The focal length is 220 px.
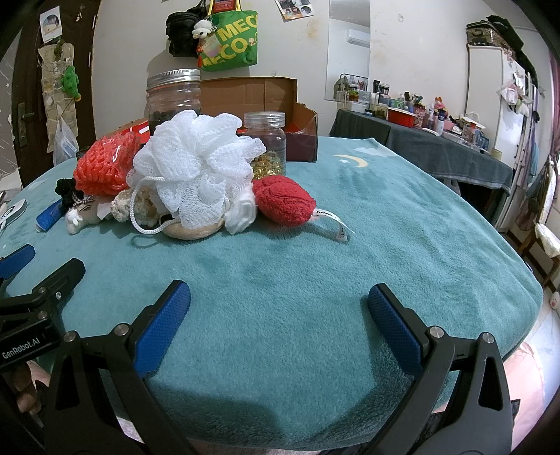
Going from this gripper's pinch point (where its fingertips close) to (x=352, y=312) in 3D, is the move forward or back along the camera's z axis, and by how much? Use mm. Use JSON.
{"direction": "back", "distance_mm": 28}

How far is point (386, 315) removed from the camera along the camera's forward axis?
0.08 meters

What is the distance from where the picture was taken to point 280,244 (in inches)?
5.81

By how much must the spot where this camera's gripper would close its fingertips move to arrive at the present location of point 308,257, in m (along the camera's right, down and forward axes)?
(0.018, -0.015, 0.008)

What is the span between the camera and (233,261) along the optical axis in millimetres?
131

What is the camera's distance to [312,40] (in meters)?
0.97

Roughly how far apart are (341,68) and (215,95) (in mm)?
1086

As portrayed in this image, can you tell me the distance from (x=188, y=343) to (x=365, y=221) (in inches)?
6.24

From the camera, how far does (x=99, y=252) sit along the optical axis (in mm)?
126

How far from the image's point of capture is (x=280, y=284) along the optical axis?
0.385 feet

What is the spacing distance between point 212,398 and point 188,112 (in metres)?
0.17

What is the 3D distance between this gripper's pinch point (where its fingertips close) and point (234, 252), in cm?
3.6

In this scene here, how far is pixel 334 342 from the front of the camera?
8.7 cm

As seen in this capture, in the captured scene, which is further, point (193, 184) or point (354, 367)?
point (193, 184)

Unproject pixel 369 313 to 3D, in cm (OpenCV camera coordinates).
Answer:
(4.8, 4.8, 9.9)

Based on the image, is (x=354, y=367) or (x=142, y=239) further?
(x=142, y=239)

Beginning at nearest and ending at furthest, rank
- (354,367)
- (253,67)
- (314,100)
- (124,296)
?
(354,367), (124,296), (253,67), (314,100)

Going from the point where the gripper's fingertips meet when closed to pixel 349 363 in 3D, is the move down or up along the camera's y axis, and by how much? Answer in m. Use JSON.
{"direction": "down", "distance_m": 0.026}

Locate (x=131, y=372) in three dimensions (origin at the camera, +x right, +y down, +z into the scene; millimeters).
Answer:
(-44, 45, 42)

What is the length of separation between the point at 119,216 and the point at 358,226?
0.19 m

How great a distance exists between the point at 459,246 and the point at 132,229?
0.949 ft

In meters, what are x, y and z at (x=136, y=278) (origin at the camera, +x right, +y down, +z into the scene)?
(-0.089, 0.035, 0.111)

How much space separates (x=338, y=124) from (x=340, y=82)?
30.0 centimetres

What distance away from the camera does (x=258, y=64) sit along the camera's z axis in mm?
1062

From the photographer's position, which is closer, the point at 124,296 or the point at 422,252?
the point at 124,296

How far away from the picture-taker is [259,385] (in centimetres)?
7.0

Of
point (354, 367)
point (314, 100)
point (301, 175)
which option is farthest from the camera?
point (314, 100)
